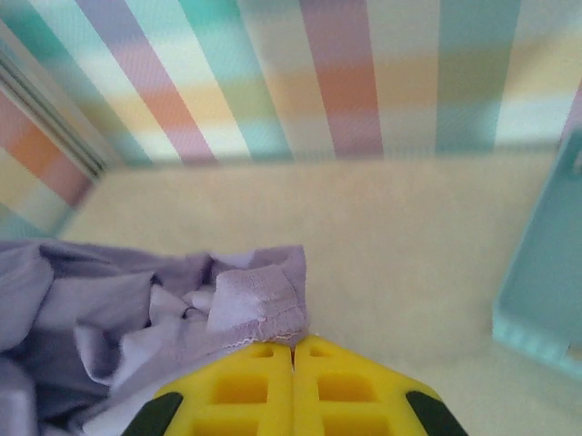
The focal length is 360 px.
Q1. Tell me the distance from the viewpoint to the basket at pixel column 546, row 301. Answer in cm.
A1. About 40.3 centimeters

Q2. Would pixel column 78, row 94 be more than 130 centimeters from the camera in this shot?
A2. No

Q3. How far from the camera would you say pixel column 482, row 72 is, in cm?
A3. About 48.8 centimeters

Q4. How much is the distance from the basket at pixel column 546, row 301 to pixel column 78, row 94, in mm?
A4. About 850 millimeters

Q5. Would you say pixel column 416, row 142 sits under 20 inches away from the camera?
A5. No

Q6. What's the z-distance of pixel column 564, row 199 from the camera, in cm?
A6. About 46.8 centimeters

